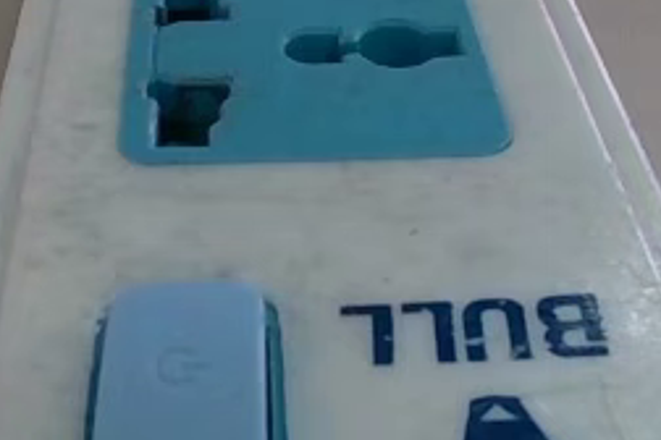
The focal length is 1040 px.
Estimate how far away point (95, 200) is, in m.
0.083
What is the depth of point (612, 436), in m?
0.065
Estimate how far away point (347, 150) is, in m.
0.086
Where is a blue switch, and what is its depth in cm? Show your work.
Pixel: (182, 412)
Edge pixels: (87, 413), (287, 413)
Apparent span = 287 - 87 = 200 px
Real span ≈ 1.3 cm
Distance from the camera = focal length * real span / apparent span = 1040 * 1.3 / 200 = 6.8 cm
